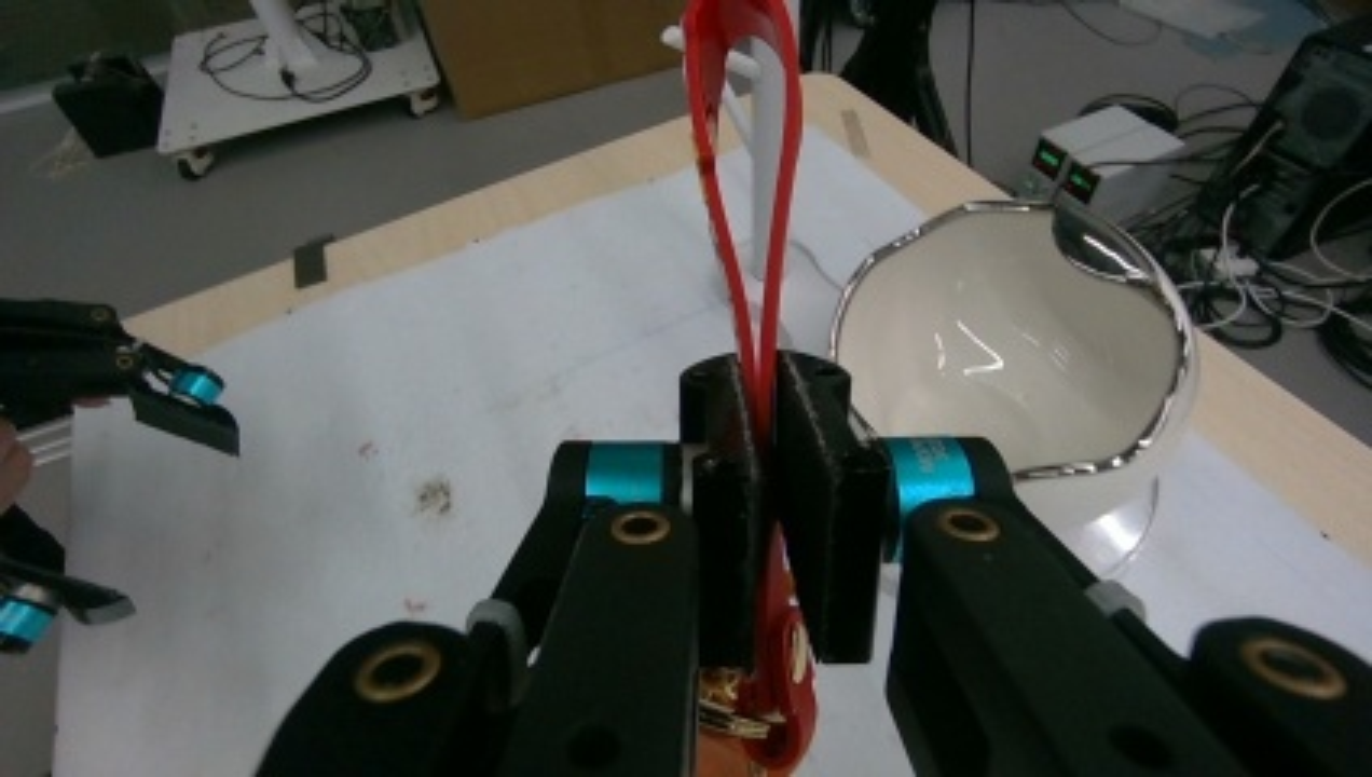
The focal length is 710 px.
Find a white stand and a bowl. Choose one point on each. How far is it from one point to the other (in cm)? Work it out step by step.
White stand: at (211, 118), depth: about 170.1 cm
Bowl: at (1011, 335), depth: about 31.9 cm
Difference across the image: about 144.8 cm
Depth difference = 170.1 - 31.9 = 138.2 cm
Total distance = sqrt(difference across the image^2 + depth difference^2) = sqrt(144.8^2 + 138.2^2) = 200.2 cm
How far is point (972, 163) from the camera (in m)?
1.561
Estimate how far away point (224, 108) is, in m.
1.726
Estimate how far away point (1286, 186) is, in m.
1.197
